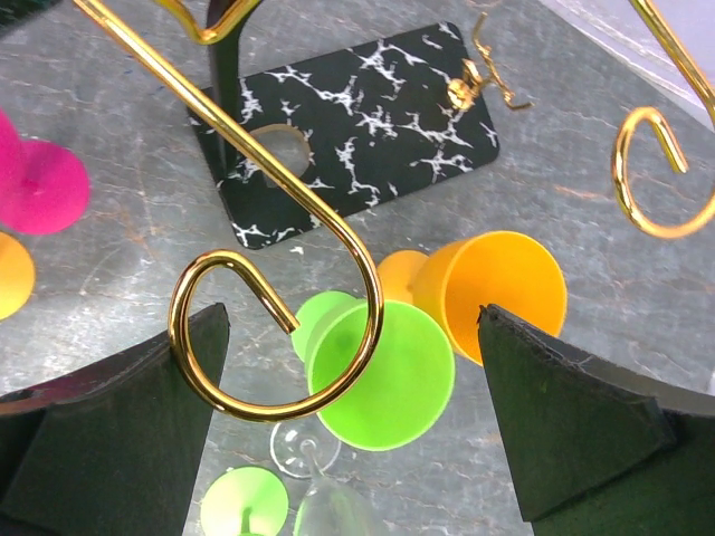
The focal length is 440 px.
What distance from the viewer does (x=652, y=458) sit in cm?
6.3

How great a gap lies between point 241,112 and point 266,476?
1.039ft

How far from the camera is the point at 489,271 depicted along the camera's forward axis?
304mm

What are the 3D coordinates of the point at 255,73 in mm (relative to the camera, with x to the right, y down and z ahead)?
(-90, -174, 384)

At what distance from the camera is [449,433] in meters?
0.429

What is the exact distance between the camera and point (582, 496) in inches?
3.26

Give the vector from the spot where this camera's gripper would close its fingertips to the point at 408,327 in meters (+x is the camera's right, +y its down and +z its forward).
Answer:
(0.034, 0.020, 0.124)

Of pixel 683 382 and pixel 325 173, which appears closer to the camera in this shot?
pixel 325 173

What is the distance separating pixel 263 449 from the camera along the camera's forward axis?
38.6cm

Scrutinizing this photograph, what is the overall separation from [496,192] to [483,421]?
23.1cm

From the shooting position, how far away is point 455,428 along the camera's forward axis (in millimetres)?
430

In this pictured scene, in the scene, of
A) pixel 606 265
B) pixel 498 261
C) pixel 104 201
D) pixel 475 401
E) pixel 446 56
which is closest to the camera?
pixel 498 261

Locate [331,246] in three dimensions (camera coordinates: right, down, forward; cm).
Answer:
(-2.4, -2.1, 40.0)

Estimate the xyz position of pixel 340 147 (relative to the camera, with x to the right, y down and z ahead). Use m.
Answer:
(-0.015, -0.107, 0.383)

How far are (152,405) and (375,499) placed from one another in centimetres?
37.3

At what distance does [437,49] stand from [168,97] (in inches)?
9.64

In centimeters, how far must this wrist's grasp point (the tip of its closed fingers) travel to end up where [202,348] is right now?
5.0

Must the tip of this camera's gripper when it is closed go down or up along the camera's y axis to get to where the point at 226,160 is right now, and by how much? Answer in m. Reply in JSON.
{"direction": "up", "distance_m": 0.106}

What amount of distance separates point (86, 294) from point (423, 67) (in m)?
0.353

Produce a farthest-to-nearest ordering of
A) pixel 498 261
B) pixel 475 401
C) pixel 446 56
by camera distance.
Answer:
pixel 475 401
pixel 446 56
pixel 498 261

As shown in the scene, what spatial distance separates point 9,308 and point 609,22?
62.1 centimetres

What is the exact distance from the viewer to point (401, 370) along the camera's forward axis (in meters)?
0.291

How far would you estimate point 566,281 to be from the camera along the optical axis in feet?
1.508

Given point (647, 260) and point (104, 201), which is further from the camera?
point (647, 260)

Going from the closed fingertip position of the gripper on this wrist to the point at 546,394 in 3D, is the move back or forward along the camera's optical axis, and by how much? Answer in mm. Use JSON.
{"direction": "back", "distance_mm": 51}

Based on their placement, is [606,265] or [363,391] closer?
[363,391]

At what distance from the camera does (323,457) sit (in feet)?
1.310
